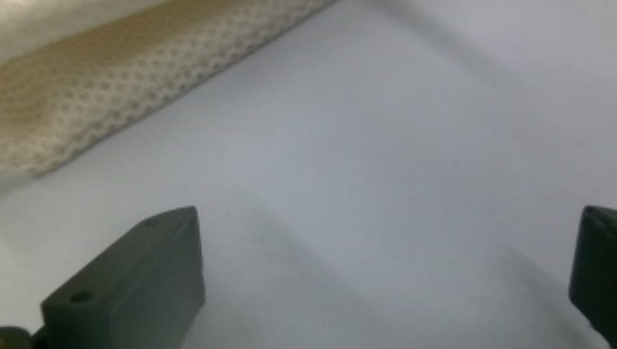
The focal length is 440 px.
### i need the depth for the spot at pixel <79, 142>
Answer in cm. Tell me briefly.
I'd estimate 14.9 cm.

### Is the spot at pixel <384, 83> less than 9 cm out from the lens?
No.

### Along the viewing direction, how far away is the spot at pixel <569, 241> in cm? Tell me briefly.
It's roughly 12.1 cm from the lens.

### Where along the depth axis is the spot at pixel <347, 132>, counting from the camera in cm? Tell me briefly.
That's 14.5 cm.

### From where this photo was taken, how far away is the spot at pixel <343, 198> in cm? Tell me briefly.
Depth: 13.3 cm.

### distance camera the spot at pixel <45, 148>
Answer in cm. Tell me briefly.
14.5 cm or so.

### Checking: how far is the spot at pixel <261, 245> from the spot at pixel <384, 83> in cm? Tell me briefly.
I get 7.0 cm.

